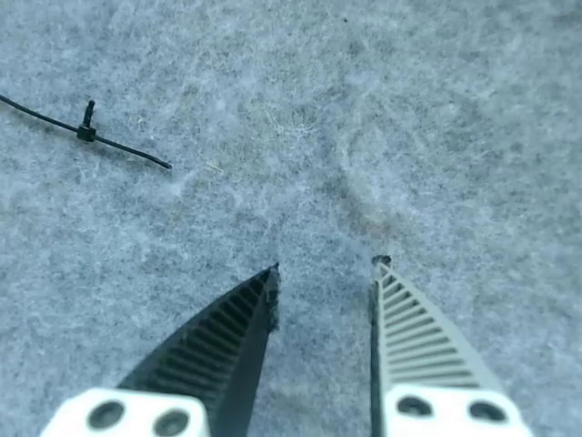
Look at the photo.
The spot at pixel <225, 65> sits 16.2 centimetres from the camera.
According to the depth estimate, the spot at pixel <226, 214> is 15.9 centimetres from the camera.
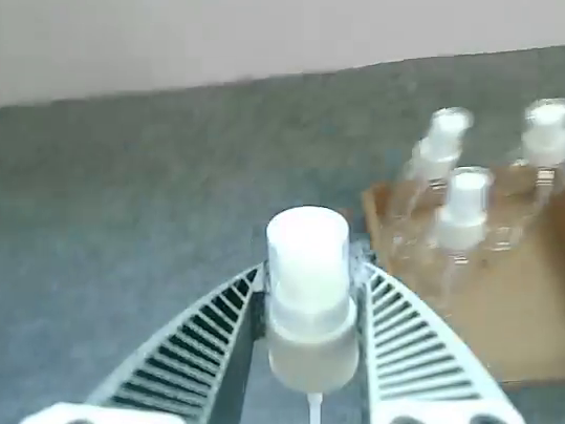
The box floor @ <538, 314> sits 33.5 centimetres from the camera.
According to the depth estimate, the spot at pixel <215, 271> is 37.6 centimetres from the camera.
